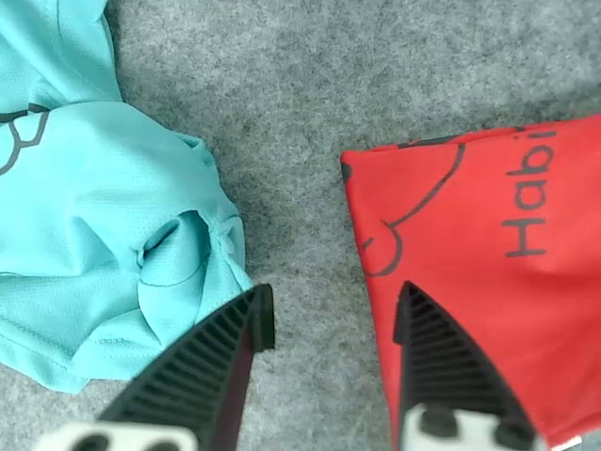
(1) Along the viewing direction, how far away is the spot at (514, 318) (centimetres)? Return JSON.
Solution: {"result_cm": 17.9}
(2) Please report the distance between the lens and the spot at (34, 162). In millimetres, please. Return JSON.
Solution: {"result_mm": 158}
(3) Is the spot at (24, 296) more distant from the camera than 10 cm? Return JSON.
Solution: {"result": true}
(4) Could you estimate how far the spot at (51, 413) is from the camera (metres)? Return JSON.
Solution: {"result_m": 0.214}
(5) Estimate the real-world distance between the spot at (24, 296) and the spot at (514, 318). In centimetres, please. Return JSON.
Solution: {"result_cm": 21.2}
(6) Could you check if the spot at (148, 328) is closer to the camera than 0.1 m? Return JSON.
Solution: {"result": false}
